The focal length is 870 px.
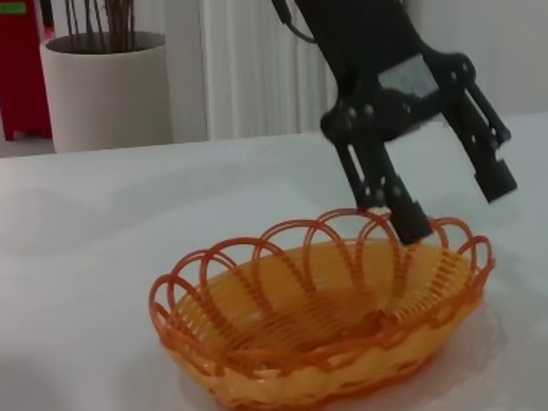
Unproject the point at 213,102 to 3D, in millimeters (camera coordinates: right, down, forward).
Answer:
(-130, -222, 1884)

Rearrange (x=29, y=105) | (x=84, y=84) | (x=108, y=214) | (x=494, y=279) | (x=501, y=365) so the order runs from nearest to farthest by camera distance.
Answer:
(x=501, y=365), (x=494, y=279), (x=108, y=214), (x=84, y=84), (x=29, y=105)

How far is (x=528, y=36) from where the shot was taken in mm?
1243

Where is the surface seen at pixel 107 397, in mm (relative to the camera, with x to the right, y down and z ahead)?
(-72, 83, 382)

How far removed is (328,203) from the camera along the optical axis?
1.932 ft

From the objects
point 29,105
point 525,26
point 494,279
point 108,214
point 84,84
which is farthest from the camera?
point 29,105

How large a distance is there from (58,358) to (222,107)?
4.906 feet

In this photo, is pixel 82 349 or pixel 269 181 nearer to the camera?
pixel 82 349

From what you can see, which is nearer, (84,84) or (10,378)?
(10,378)

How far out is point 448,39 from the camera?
156.0 centimetres

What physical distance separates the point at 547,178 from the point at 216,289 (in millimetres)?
303

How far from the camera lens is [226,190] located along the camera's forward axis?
0.62m

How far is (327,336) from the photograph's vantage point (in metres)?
0.42

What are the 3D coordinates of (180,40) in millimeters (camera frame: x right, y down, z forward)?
(-213, -377, 2008)

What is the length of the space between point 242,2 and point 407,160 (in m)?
1.20

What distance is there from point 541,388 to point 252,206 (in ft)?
0.86

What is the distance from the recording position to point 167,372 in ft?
1.31

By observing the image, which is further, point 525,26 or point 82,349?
point 525,26

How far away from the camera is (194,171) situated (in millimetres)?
661

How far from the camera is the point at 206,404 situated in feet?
1.23

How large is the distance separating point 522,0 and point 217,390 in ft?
3.41

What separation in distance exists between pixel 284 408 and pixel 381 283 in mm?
100

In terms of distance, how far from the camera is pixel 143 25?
2627mm
